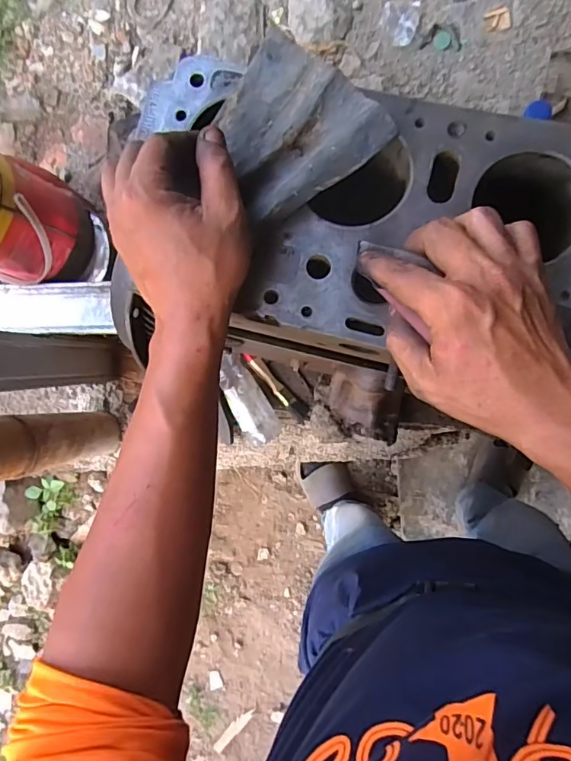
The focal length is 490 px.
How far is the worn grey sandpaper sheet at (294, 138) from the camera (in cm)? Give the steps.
Edges: (357, 88), (248, 219)
Physical size ≈ 11.7 cm
Size in the image = √((357 − 248)² + (219 − 88)²) = 170 px
Depth = focal length × physical size ÷ size in the image = 490 × 11.7 ÷ 170 = 33.7 cm
